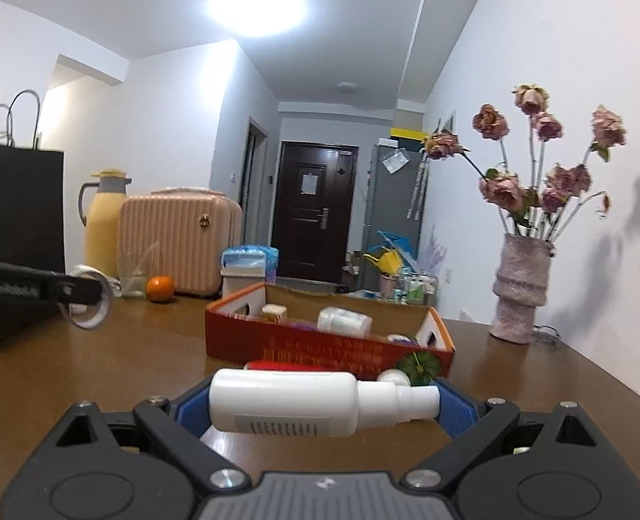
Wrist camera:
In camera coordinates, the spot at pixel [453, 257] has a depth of 6.4 feet.
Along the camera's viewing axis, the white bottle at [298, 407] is 0.3 feet out.
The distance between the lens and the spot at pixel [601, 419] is 1.0 feet.
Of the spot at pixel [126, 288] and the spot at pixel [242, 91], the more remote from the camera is the spot at pixel [242, 91].
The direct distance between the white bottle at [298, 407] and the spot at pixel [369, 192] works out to 10.7 feet.
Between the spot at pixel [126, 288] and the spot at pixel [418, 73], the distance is 10.6 feet.
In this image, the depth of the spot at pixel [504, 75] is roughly 4.0 feet.
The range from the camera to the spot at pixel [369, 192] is 10.6 feet.
